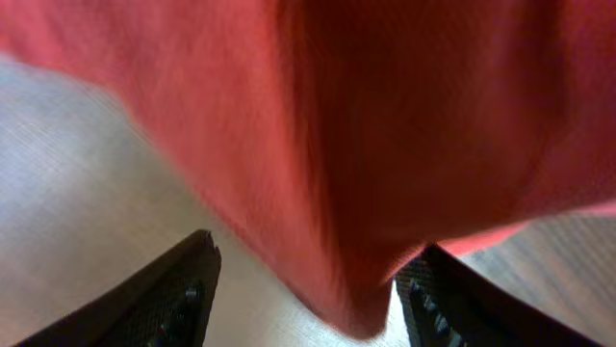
Camera-to-pixel 113,41 range in centimeters? Roughly is fine. Just the number.
Answer: 9
Give the 3D distance separating pixel 113,41 and pixel 210,151. Answer in centimeters. Roughly is fine. Just the number.
Answer: 4
Give me the depth of pixel 436,306. Answer in centimeters. Roughly is fine. Just the number.
Answer: 9
How much distance separates the camera from pixel 123,213 in centimeters? Roughly is fine. Just the number.
Answer: 13
Distance of pixel 210,151 from camera < 20 centimetres? Write 1 for yes and 0 for no.
Answer: 1
Estimate the distance between the camera and pixel 151,96. Answer in centimeters. Roughly is fine. Just the number.
Answer: 10
